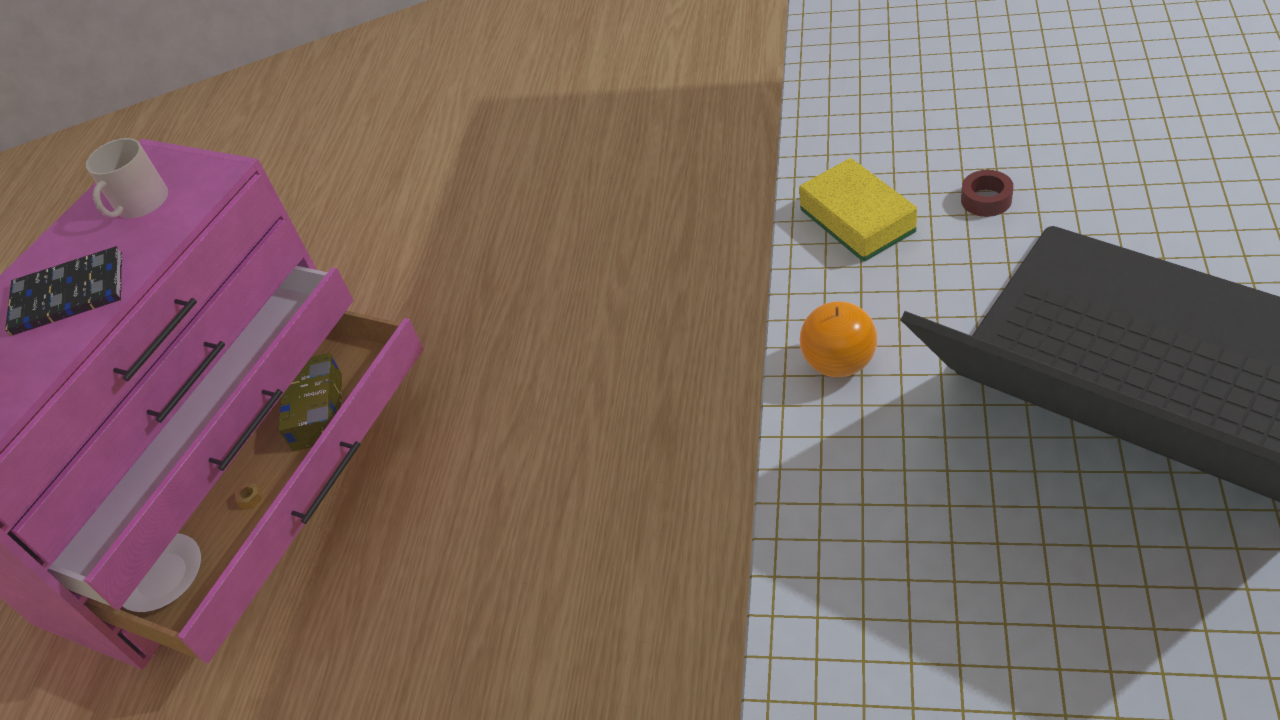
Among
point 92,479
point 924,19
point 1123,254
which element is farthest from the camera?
point 92,479

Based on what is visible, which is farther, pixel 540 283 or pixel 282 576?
pixel 540 283

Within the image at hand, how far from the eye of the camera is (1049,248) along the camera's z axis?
3.488ft

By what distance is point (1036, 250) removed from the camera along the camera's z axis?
3.492 feet

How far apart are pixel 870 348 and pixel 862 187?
221mm

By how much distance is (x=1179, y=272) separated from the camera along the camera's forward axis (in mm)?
1018

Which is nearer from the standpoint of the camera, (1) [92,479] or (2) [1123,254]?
(2) [1123,254]

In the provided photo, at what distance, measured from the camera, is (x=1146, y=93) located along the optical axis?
120.4cm

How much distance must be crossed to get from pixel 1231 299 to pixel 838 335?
352mm

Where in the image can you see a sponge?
(858, 209)

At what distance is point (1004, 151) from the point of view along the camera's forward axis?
1.180 metres

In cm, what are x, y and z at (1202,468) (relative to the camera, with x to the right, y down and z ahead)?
(44.7, 8.6, 88.9)

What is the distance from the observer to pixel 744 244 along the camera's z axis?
234.0 centimetres

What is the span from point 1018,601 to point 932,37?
747 mm

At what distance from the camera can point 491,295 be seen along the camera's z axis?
7.752 ft

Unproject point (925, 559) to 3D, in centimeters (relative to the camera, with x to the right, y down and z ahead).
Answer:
(22.6, 15.8, 88.5)

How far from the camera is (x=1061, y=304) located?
1.015 metres

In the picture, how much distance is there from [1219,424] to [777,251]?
43.4 centimetres
